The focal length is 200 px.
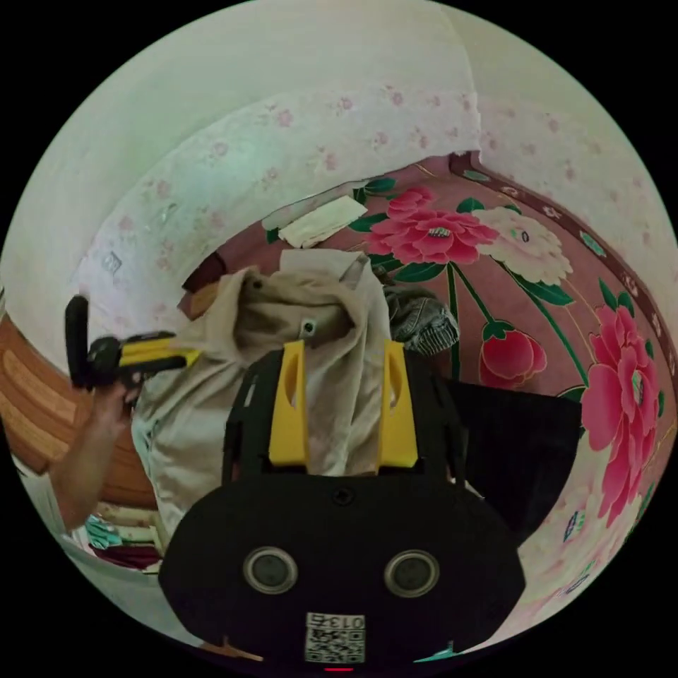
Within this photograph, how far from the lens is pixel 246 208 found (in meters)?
0.82

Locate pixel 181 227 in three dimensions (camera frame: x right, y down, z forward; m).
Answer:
(-0.819, -0.610, 0.722)

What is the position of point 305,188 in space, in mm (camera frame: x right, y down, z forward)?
(-184, -832, 853)

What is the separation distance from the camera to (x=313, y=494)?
0.149ft

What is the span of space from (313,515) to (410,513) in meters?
0.03

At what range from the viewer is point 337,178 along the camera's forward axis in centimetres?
86.0

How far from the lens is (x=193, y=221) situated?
0.74 meters

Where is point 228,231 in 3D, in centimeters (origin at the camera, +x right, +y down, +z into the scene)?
(-60.5, -61.6, 87.4)

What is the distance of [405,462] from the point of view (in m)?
0.06

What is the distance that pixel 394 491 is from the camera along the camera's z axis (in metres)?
0.05

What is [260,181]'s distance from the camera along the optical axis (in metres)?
0.74

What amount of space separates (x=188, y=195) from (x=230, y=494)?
1182 mm

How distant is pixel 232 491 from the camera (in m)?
0.04

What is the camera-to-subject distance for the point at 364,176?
0.89 meters
